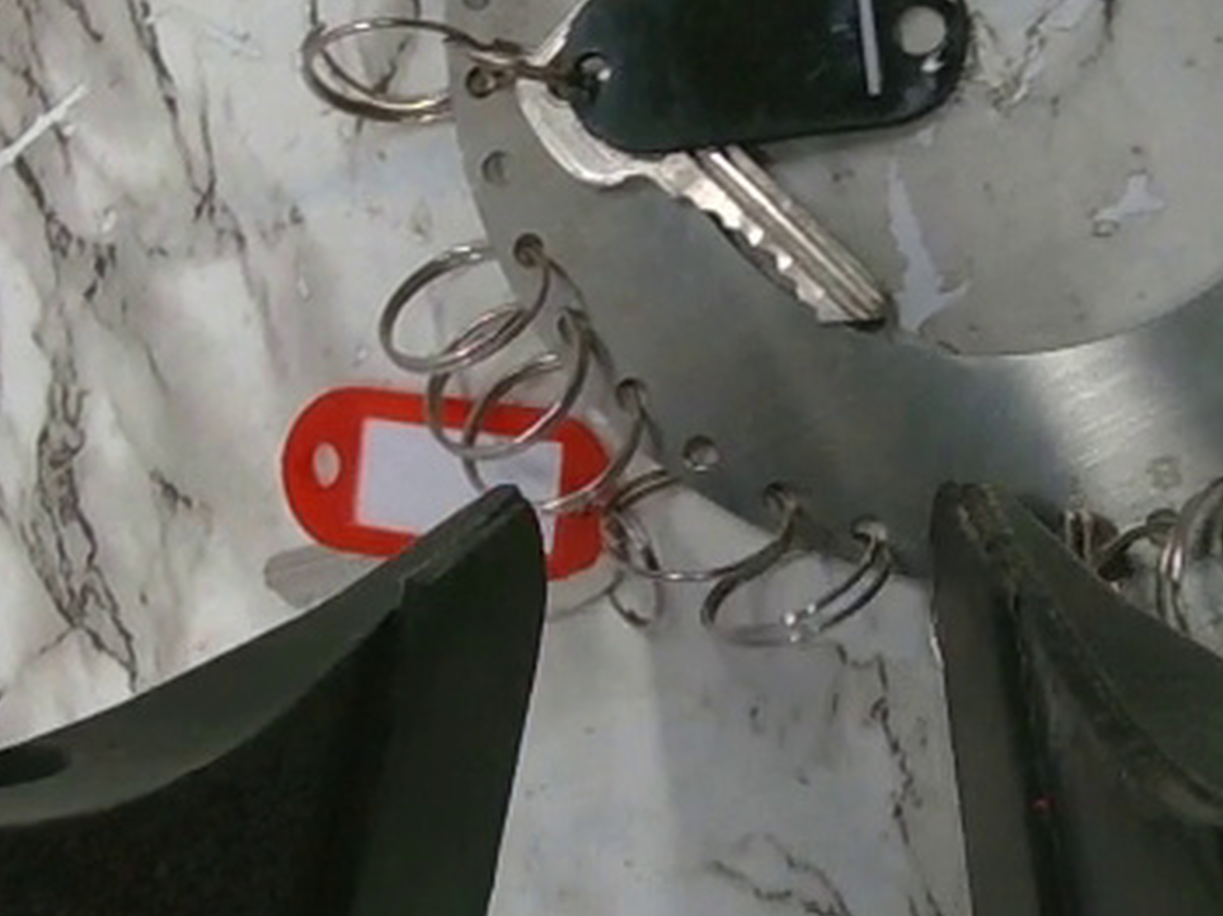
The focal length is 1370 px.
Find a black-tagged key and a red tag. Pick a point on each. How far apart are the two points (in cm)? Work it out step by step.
Black-tagged key: at (778, 50), depth: about 16.3 cm
Red tag: at (367, 478), depth: about 18.3 cm
Gap across the image: about 7.7 cm
Depth gap = 18.3 - 16.3 = 2.0 cm
Straight-line distance = sqrt(gap across the image^2 + depth gap^2) = sqrt(7.7^2 + 2.0^2) = 8.0 cm
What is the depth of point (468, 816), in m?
0.11
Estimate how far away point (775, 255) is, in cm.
16.9
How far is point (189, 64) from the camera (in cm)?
19.0
